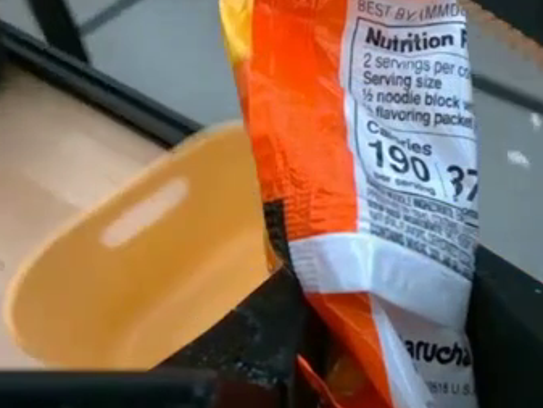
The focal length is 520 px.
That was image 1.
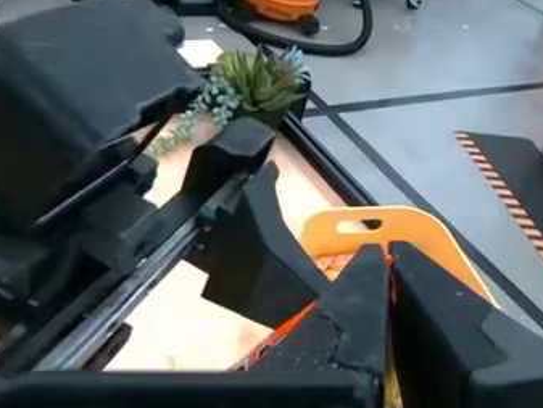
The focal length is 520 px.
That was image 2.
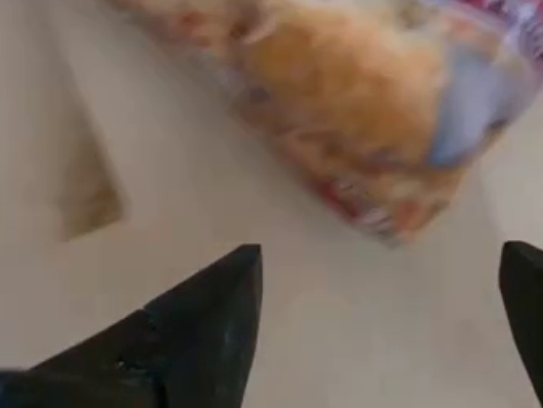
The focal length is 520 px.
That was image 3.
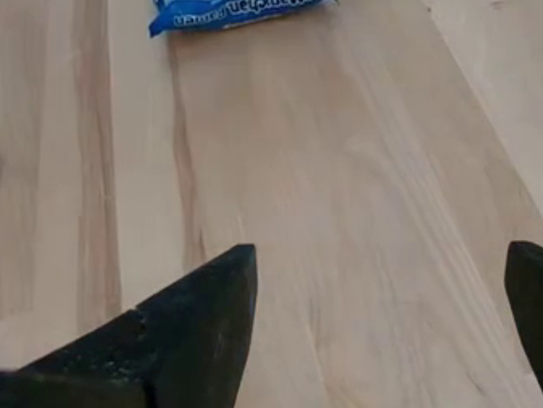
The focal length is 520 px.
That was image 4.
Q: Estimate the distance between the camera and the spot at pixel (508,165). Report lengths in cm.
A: about 29.4 centimeters
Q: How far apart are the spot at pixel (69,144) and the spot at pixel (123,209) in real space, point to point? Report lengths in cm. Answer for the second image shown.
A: about 4.7 centimeters
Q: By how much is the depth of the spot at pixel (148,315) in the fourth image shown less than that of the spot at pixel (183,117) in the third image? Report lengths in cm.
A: 6.4 centimeters
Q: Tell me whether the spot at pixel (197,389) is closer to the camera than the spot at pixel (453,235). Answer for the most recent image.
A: yes
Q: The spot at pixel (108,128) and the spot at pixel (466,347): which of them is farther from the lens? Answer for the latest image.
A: the spot at pixel (108,128)
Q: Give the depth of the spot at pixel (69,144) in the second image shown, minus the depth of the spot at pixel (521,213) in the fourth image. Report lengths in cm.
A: -15.6 centimeters
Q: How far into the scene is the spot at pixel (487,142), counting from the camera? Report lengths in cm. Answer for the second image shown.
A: about 254.7 centimeters
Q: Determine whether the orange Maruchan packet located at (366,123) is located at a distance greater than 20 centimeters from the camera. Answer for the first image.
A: no
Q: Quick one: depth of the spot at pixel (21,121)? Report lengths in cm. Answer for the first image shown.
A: about 37.8 centimeters
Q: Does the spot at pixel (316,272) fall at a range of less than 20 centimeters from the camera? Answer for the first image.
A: yes
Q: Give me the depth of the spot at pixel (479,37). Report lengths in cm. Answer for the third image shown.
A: about 10.1 centimeters
